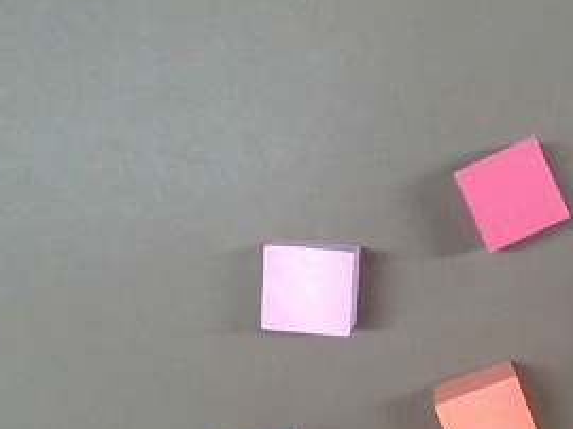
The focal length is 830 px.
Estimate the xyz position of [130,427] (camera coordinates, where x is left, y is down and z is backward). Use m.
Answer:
(0.123, 0.170, -0.662)

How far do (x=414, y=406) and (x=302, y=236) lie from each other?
15.8 centimetres

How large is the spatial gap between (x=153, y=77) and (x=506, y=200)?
0.910 feet

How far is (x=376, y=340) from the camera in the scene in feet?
2.063

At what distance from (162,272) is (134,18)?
0.187 metres

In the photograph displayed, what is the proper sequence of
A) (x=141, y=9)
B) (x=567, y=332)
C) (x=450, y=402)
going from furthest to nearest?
(x=141, y=9)
(x=567, y=332)
(x=450, y=402)

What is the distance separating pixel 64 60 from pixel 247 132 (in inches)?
5.66

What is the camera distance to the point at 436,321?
621 mm

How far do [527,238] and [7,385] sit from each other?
423 mm

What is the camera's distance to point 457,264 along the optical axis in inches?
24.29

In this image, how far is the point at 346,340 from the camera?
633 mm

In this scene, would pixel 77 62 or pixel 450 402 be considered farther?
pixel 77 62

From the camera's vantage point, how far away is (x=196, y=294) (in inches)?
25.57

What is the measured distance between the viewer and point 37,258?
0.668 metres

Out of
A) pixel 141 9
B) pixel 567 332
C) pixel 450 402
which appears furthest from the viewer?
pixel 141 9

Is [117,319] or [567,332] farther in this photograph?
[117,319]

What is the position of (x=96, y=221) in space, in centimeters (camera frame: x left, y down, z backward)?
(14.2, 0.8, -66.0)

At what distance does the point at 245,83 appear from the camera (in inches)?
25.12

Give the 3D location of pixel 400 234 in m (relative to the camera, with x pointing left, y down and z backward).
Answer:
(-0.087, 0.015, -0.623)

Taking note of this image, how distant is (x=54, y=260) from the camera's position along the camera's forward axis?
2.185 feet

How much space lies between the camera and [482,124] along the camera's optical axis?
611mm

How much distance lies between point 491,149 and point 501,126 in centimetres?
1.9
